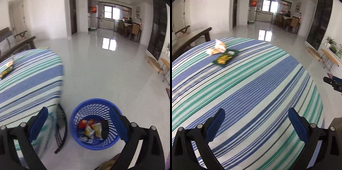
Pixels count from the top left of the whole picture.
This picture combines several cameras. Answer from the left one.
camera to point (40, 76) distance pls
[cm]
The depth is 21 cm.
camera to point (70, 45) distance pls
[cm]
The depth is 173 cm.
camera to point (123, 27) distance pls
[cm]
The depth is 285 cm.
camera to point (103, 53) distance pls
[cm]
The depth is 144 cm.
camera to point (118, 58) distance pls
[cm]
The depth is 134 cm.
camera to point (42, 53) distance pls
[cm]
The depth is 33 cm.
